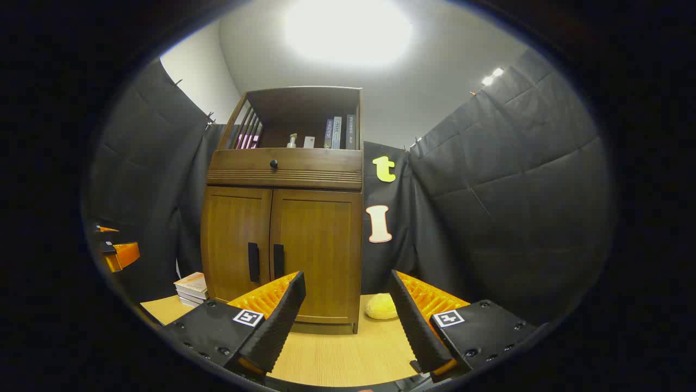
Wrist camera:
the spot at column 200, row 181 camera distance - 923 millimeters.
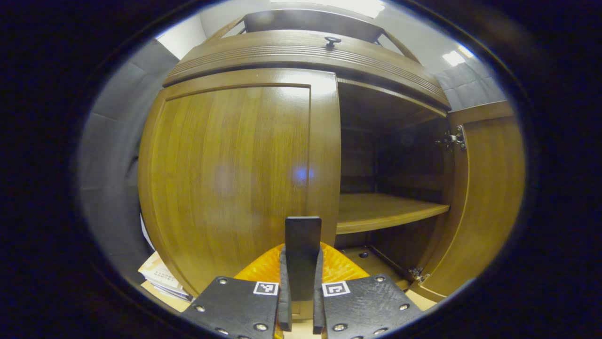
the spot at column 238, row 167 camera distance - 117 millimeters.
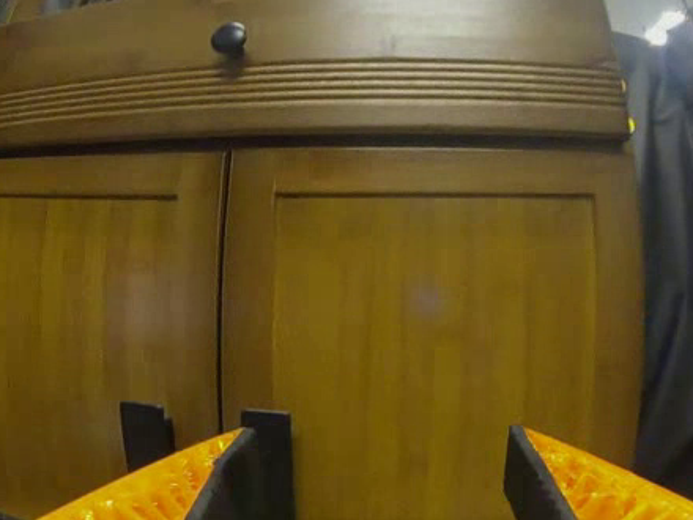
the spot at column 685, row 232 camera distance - 948 millimeters.
